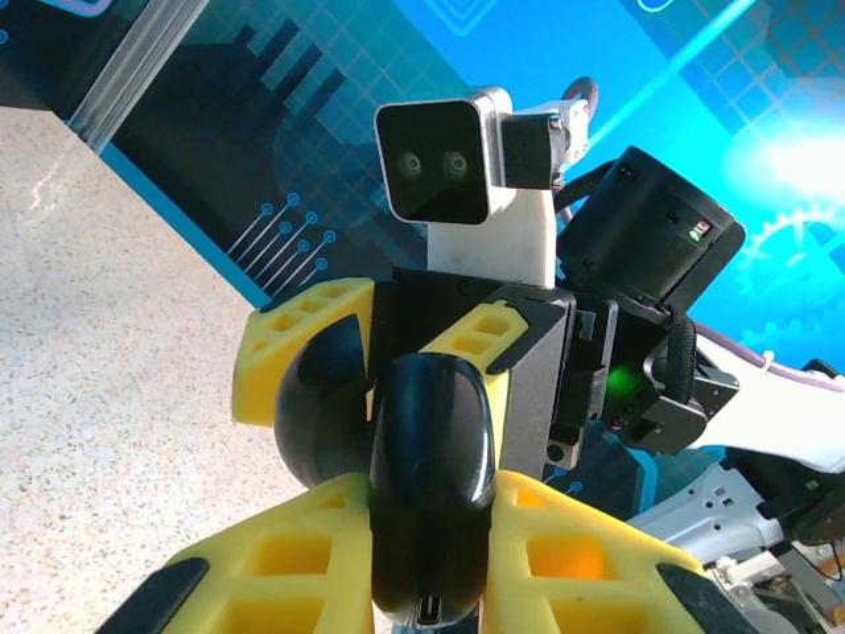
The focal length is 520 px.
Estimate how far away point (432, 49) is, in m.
0.650
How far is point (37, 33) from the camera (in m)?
0.564
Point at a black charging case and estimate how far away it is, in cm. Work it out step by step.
Location: (429, 449)
Opposite edges: (371, 486), (494, 494)
Apparent size = √((494 - 371)² + (494 - 486)²) = 123 px
Physical size ≈ 1.8 cm
Depth = focal length · physical size / apparent size = 520 · 1.8 / 123 = 7.6 cm
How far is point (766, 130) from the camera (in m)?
0.625
